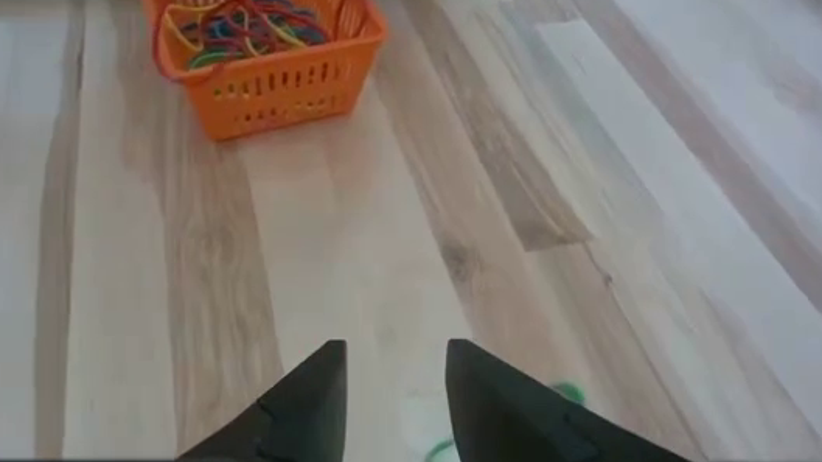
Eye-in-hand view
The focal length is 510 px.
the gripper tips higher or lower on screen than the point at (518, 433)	higher
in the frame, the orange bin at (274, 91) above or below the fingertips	above
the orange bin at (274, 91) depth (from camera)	265 mm
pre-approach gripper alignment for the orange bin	51 mm to the left, 52 mm up
